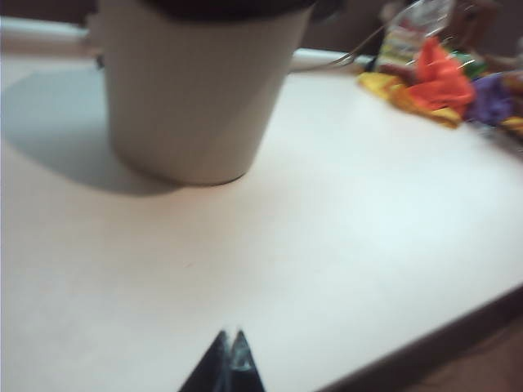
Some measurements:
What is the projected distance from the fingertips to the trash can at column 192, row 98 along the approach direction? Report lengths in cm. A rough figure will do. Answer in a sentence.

The forward distance from the fingertips along the approach axis to the trash can at column 192, row 98 is 29 centimetres.

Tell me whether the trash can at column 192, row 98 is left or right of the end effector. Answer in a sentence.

Horizontally, the trash can at column 192, row 98 is offset from the gripper to the left.

